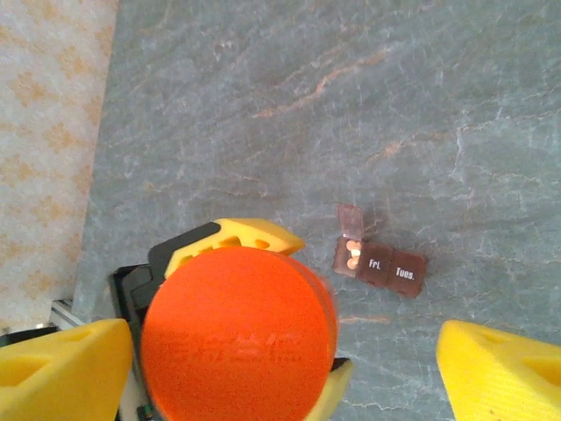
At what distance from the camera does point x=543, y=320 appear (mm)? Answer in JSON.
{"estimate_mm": 270}
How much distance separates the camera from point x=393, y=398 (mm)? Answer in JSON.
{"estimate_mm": 327}
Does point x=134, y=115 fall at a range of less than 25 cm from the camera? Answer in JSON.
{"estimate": false}
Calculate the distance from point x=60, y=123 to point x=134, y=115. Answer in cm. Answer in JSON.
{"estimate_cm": 18.4}
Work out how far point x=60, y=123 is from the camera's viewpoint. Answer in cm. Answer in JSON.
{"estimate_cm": 64.1}
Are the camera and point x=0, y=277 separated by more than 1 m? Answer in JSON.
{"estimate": false}
